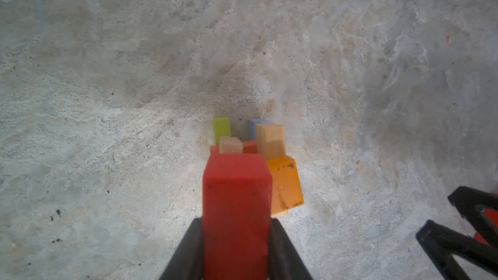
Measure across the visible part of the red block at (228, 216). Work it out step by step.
Physical size ≈ 2.8 cm
Edges: (202, 216), (270, 216)
Apparent size = 270 - 202 = 68 px
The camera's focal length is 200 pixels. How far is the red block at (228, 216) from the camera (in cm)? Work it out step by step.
Depth = focal length × physical size / apparent size = 200 × 2.8 / 68 = 8.2 cm
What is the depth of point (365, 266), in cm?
23.0
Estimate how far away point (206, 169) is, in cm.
9.0
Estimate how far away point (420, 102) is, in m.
0.228
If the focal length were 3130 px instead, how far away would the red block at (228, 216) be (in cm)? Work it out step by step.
Depth = focal length × physical size / apparent size = 3130 × 2.8 / 68 = 128.9 cm
